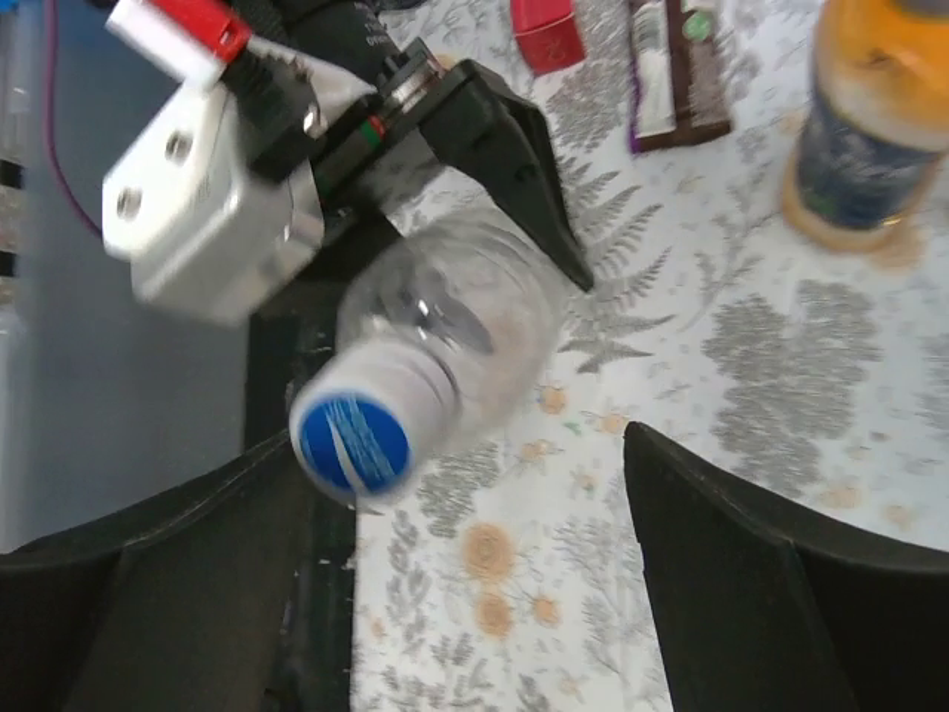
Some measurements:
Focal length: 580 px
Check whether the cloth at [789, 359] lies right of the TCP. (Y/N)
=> Y
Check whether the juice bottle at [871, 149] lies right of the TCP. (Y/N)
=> Y
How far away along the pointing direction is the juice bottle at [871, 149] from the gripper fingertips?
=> That'd be 0.111 m.
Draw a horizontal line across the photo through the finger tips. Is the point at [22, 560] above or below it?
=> In the photo, the point at [22, 560] is below the finger tips.
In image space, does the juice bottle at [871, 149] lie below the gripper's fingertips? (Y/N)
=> N.
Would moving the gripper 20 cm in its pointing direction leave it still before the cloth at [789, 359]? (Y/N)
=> N
